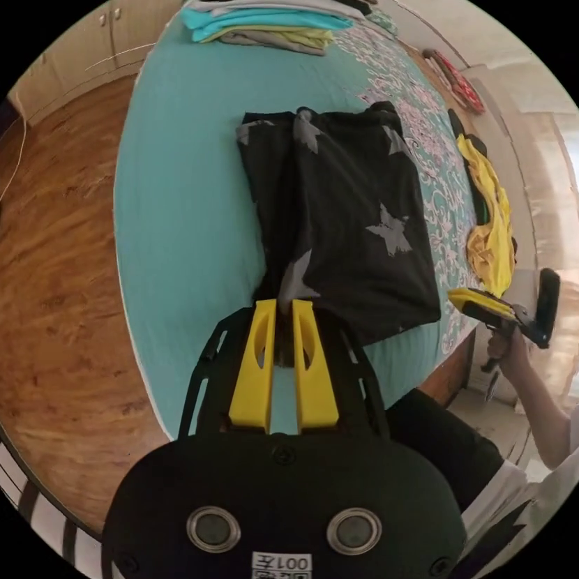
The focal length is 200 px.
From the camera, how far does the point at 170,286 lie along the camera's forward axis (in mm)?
125

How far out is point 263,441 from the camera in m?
0.046

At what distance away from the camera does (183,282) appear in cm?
12.7

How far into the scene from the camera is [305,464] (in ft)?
0.132
